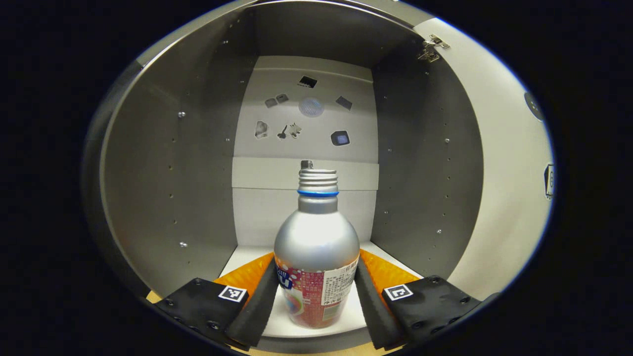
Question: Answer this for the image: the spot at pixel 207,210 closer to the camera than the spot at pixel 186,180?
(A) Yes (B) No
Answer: B

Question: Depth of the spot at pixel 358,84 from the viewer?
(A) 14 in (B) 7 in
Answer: A

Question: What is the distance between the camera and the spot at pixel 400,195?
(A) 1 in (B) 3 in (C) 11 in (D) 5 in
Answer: C

